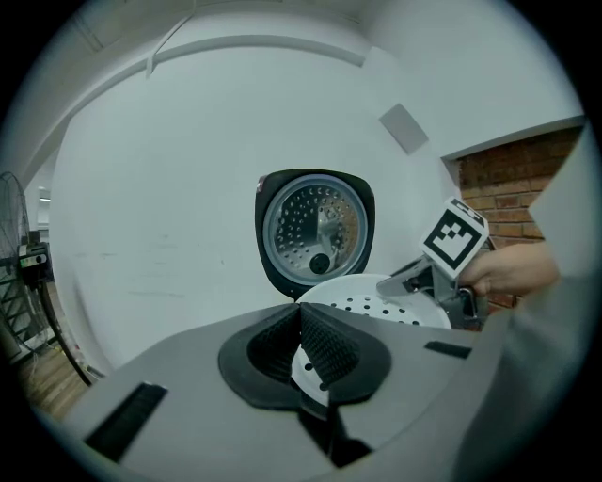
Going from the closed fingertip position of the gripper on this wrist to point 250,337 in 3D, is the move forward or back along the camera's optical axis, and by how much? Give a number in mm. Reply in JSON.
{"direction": "back", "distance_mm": 50}

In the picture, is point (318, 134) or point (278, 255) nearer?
point (278, 255)

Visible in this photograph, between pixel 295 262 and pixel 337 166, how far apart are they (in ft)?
1.324

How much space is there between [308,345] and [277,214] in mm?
216

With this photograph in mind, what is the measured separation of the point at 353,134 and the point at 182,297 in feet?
2.972

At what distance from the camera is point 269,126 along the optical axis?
0.424 metres

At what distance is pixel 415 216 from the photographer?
1.923 feet

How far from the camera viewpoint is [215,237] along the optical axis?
40.7 centimetres

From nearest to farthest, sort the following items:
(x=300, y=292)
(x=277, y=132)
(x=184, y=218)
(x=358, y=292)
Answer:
1. (x=358, y=292)
2. (x=300, y=292)
3. (x=184, y=218)
4. (x=277, y=132)

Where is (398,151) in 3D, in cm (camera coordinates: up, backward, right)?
(43.3, -55.9, 48.9)

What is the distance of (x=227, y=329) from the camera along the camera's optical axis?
67 mm

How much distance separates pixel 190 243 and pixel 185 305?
22.3 cm

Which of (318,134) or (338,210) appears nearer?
(338,210)

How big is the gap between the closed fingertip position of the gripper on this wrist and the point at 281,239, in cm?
17.6

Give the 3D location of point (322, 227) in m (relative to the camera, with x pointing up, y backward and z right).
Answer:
(0.022, -0.293, 0.046)

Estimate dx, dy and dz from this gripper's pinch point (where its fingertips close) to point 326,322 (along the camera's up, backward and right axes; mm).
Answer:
(3, 34, 8)

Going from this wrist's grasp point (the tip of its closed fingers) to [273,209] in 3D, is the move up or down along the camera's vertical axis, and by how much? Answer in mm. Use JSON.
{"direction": "up", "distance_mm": 105}

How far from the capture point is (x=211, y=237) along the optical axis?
40.3 cm

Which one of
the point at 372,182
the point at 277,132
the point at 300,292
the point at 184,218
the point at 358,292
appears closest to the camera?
the point at 358,292

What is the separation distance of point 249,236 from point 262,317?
37.8cm

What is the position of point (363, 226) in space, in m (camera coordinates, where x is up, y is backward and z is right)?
(0.026, -0.311, 0.146)

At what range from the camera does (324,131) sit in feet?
1.543

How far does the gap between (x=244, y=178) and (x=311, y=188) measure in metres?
0.268

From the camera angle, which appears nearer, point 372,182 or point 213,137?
point 213,137

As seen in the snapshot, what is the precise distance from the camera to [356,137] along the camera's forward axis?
0.504 meters

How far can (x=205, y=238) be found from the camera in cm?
40.0

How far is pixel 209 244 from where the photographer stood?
1.322ft
